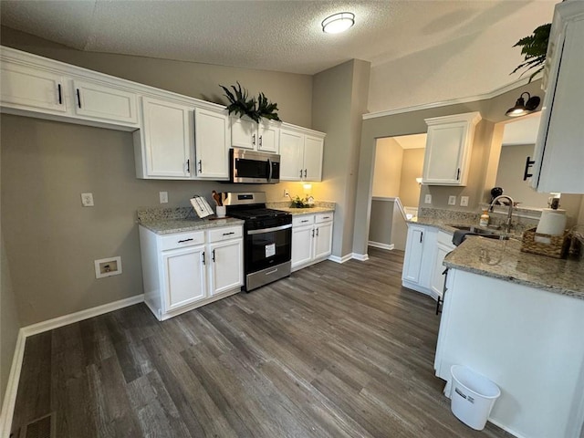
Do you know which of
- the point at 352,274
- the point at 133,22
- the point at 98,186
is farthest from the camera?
the point at 352,274

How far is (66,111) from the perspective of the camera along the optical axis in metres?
1.83

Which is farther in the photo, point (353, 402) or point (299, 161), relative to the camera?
point (299, 161)

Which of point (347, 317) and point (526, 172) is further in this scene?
point (526, 172)

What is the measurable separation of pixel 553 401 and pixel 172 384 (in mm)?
2225

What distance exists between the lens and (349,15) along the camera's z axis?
7.78ft

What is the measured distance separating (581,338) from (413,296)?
1.87 m

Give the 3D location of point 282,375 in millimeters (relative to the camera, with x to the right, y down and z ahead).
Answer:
(-70, 1145, 1704)

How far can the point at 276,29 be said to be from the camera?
2434mm

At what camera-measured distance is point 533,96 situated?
241cm

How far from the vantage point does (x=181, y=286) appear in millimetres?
2330

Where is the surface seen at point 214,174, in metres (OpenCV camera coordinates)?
(-0.91, -0.52, 2.75)

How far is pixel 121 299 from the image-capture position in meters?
2.51

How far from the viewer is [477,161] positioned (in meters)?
2.97

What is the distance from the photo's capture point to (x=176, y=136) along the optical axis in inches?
95.2

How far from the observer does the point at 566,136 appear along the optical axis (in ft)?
3.43

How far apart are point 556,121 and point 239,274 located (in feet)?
9.10

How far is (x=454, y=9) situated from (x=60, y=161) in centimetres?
425

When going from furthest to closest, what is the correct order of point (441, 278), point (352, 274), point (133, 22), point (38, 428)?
point (352, 274) → point (441, 278) → point (133, 22) → point (38, 428)

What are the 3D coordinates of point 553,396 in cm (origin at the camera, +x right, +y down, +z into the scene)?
(135, 92, 120)

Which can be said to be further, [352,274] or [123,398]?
[352,274]

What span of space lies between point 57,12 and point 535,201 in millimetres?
5475

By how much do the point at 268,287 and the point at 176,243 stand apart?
52.6 inches
